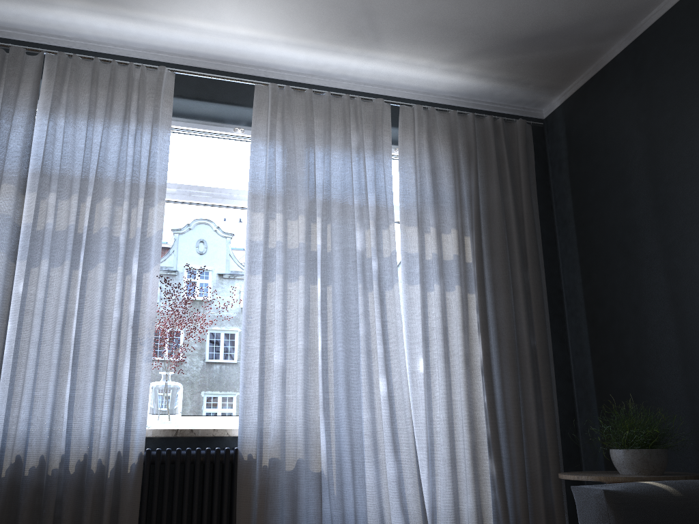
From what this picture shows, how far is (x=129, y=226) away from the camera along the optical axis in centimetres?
304

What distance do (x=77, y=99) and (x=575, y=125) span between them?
2.99 meters

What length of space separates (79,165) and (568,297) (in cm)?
298

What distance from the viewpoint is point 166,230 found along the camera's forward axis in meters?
3.54

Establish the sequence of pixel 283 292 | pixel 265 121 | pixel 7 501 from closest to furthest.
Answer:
pixel 7 501 → pixel 283 292 → pixel 265 121

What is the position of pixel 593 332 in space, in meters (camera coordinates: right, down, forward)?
(1.46, 0.36, 3.62)

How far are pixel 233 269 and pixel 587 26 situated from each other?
8.04ft

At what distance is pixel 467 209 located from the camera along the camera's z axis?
3692 millimetres

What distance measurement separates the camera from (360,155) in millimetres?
3535

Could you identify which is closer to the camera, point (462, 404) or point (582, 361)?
point (462, 404)

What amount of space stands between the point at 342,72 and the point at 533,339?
2015 millimetres

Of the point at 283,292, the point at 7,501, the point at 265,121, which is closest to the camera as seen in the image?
the point at 7,501

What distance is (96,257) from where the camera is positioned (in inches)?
118

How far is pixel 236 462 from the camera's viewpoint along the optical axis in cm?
295

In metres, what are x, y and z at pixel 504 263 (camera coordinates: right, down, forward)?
(0.92, -0.05, 3.60)

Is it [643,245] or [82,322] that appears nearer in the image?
[82,322]

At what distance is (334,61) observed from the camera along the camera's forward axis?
3.69 metres

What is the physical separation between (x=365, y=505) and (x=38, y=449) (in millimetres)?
1535

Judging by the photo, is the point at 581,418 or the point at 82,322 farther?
the point at 581,418

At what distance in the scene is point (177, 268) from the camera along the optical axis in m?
3.50

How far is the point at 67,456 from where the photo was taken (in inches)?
106

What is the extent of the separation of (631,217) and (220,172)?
241 centimetres

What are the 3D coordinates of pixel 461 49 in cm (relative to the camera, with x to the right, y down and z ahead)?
(66, -132, 359)
